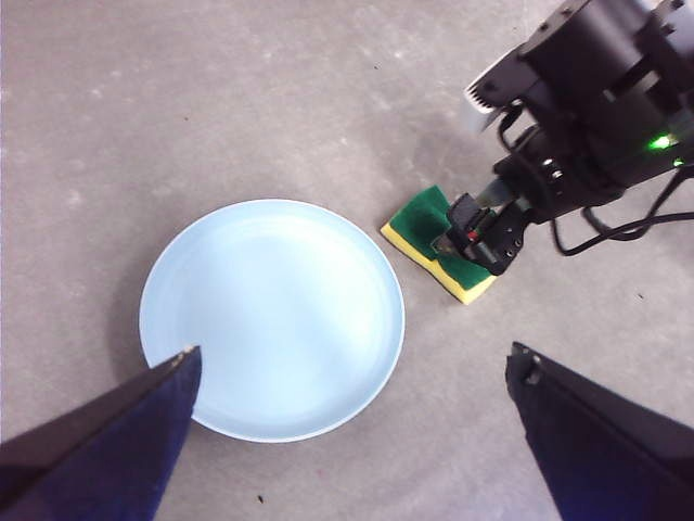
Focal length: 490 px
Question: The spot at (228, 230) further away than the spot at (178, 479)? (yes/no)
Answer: Yes.

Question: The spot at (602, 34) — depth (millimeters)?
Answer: 245 millimetres.

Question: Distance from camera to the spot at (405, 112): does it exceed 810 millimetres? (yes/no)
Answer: No.

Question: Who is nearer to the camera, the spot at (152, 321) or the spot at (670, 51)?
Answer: The spot at (670, 51).

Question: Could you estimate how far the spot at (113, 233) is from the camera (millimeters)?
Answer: 420 millimetres.

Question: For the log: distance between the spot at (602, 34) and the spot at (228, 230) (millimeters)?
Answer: 304 millimetres.

